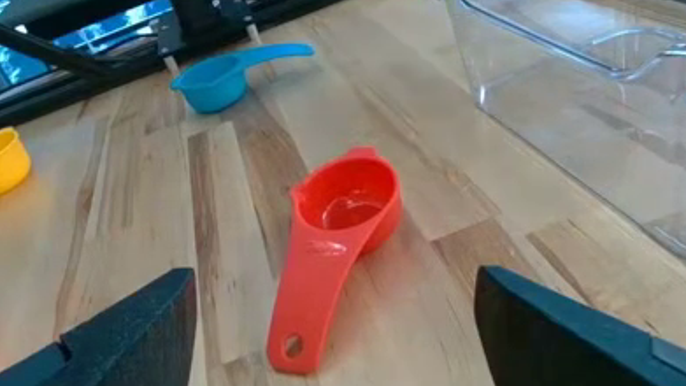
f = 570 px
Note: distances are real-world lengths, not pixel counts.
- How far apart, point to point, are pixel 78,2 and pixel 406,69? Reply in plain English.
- That's roughly 756 mm.
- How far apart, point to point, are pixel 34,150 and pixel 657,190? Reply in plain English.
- That's roughly 576 mm.
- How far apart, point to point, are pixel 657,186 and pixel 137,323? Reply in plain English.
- That's roughly 300 mm.
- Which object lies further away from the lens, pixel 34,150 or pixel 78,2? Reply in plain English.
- Pixel 78,2.
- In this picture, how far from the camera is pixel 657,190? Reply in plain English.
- About 306 mm.
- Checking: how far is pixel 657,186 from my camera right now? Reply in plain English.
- Approximately 309 mm.
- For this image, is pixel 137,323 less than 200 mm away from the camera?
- Yes
